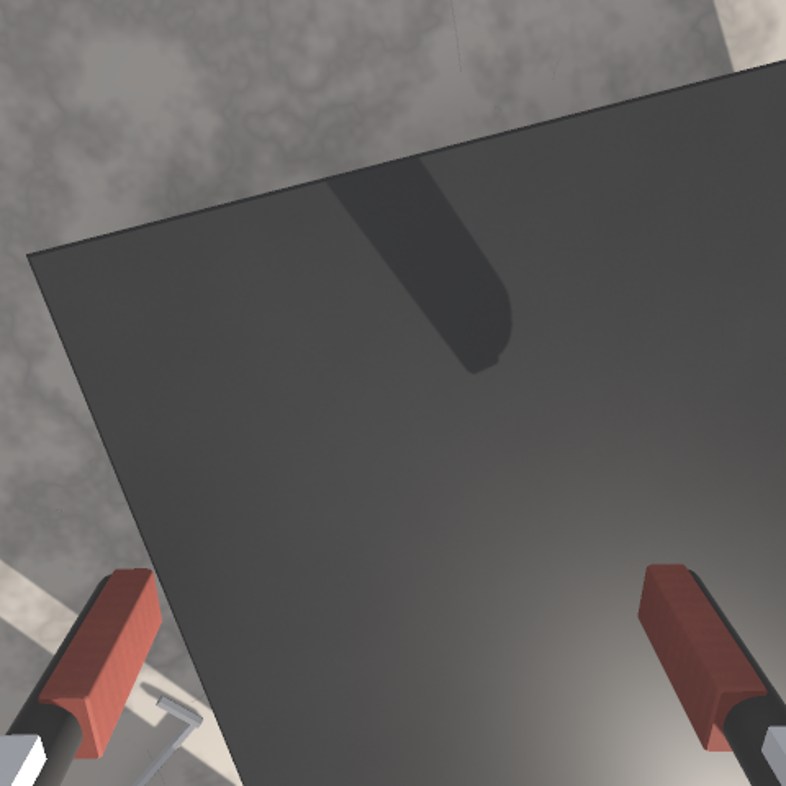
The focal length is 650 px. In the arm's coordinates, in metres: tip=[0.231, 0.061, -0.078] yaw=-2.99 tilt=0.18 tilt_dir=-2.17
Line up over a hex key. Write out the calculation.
Hex key: at (176, 742)
Spot straight below the gripper: (392, 560)
Gap right in the image ≈ -0.073 m
Gap up in the image ≈ -0.112 m
Image right, in the arm's axes = (cos(yaw), sin(yaw)) = (cos(-2.99), sin(-2.99)) = (-0.989, -0.151)
Image up, in the arm's axes = (-sin(yaw), cos(yaw)) = (0.151, -0.989)
Move = gap right * image right + gap up * image up = -0.073 * (-0.989, -0.151) + (-0.112) * (0.151, -0.989) = (0.055, 0.122) m
New position = tip + move = (0.231, 0.061) + (0.055, 0.122) = (0.286, 0.183) m
Length of the move = sqrt(0.055^2 + 0.122^2) = 0.134 m
Lined up to begin with (within 0.02 m)? 0.134 >= 0.02, so no
